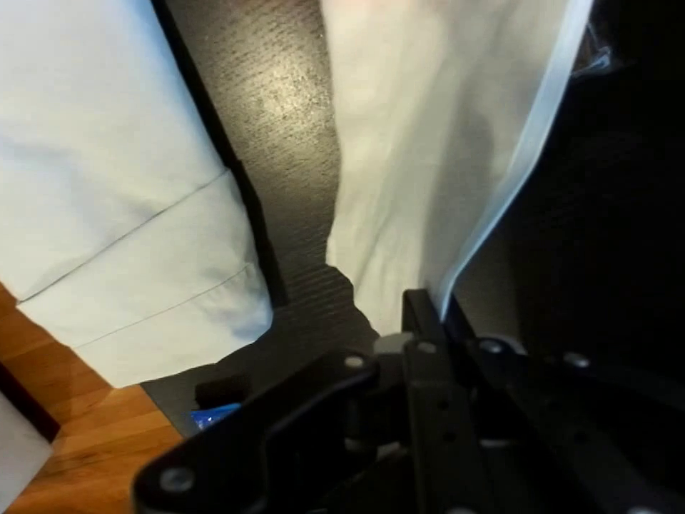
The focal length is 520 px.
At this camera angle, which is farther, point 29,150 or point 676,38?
point 29,150

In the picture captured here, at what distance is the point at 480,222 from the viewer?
0.15 metres

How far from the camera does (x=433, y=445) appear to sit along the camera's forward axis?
3.40 inches

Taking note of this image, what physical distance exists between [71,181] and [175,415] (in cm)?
21.2

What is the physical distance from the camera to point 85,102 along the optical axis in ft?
0.93

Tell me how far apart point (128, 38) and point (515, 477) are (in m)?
0.27

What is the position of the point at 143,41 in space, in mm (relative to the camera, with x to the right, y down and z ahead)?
(-101, -109, 266)

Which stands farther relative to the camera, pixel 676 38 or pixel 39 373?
pixel 39 373

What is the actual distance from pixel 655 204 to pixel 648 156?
2.8 centimetres

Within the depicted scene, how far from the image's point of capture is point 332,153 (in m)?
0.29

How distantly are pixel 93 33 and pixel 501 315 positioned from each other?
10.90 inches

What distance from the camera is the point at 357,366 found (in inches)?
4.64

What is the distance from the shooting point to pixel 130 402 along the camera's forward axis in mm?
1570

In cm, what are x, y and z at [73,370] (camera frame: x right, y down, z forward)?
(-79.8, 33.8, 154.2)

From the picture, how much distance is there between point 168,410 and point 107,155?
22.3 cm

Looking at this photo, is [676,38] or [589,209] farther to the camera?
[589,209]

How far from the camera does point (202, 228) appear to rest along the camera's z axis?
0.990 feet

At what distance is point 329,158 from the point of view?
29.3 centimetres

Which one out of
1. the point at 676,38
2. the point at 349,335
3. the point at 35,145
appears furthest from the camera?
the point at 349,335

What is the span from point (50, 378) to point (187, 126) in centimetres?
158.5

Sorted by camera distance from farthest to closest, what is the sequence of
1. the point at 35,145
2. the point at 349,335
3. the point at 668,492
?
the point at 349,335
the point at 35,145
the point at 668,492

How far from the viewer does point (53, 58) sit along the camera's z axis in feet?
0.89

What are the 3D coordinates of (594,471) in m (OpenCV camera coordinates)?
(0.038, 0.032, 0.078)
